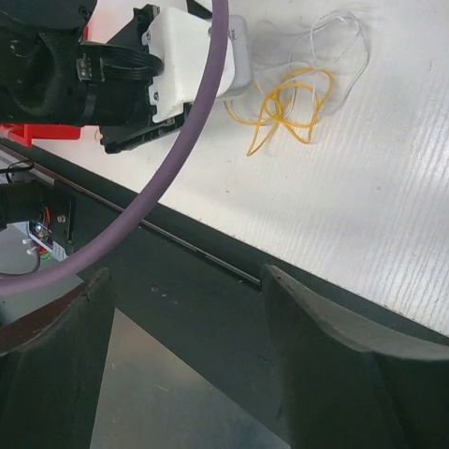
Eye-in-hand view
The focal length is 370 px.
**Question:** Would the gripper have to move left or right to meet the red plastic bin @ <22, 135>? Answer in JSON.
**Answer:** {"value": "left"}

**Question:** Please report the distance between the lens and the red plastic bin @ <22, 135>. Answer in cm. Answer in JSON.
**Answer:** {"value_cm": 45.9}

